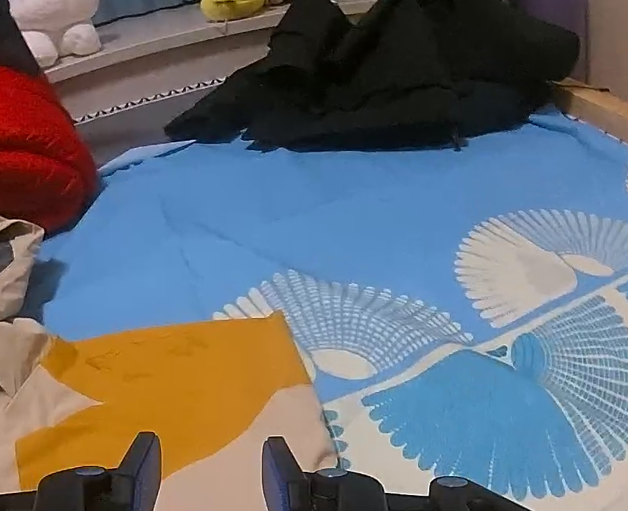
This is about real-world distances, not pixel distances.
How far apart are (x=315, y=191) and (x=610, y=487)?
501 mm

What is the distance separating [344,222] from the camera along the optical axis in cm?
63.4

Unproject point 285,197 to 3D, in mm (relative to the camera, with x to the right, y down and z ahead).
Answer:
(-36, -74, 700)

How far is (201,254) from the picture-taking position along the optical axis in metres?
0.60

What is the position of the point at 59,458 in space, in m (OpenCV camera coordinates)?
(-0.188, 0.150, 0.355)

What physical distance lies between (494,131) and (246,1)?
0.68m

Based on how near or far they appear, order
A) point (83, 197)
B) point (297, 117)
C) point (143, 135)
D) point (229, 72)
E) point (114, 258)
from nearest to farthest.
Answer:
point (114, 258) → point (83, 197) → point (297, 117) → point (143, 135) → point (229, 72)

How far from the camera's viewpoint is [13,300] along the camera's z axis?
0.49 metres

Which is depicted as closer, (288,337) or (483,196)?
(288,337)

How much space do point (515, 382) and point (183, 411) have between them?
0.866 ft

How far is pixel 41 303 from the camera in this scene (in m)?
0.56

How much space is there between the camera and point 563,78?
0.85 meters

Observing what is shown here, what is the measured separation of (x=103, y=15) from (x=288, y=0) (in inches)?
29.40

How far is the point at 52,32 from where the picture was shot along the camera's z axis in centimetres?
108.6

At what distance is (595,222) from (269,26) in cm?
89.6

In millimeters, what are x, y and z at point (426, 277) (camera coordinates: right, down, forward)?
(111, 20, 531)

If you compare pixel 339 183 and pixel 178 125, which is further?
pixel 178 125

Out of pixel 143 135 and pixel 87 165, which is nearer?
pixel 87 165

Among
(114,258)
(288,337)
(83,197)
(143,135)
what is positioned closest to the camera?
(288,337)

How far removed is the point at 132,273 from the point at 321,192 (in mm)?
262

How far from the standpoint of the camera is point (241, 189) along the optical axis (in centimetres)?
73.2

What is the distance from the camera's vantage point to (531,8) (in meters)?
1.14

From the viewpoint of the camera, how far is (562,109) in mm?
883
